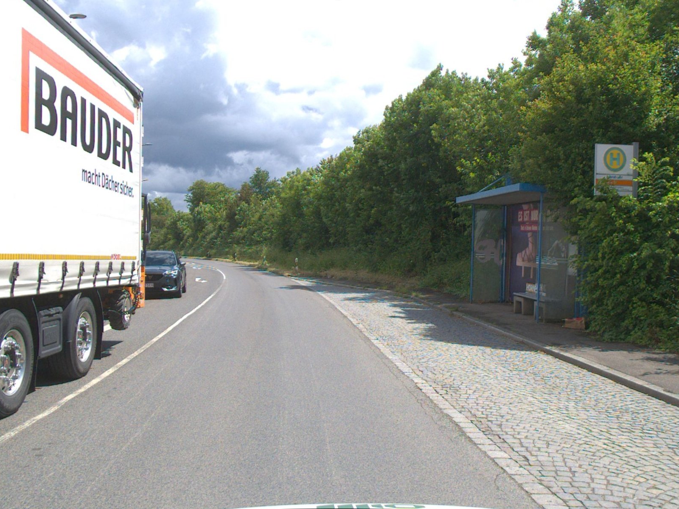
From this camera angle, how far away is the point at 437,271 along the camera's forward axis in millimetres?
26272

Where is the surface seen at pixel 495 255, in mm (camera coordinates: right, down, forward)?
(4419, 25, 19410)

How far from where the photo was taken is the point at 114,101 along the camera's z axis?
9157 mm

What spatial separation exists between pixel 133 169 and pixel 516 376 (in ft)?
19.9

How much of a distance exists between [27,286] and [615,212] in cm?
968

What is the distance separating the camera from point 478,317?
1581 centimetres

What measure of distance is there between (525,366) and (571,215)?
217 inches

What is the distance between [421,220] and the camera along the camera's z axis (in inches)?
1150

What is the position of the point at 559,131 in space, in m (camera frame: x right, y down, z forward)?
(4.42, -2.36, 13.80)

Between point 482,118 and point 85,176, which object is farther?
point 482,118

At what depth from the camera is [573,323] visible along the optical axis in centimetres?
1385

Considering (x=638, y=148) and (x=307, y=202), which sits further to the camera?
(x=307, y=202)

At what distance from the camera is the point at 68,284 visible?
297 inches

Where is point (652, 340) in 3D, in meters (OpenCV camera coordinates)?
(5.20, 1.37, 11.45)

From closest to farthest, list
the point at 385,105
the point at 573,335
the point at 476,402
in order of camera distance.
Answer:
1. the point at 476,402
2. the point at 573,335
3. the point at 385,105

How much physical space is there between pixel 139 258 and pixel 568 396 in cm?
642

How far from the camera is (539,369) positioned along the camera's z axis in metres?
9.50

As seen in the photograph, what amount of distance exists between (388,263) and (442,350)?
23.0 metres

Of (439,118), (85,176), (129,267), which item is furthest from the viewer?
(439,118)

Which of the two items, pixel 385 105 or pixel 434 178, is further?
pixel 385 105

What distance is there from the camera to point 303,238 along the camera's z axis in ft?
180

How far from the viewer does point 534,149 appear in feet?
45.3

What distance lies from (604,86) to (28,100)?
1024 centimetres
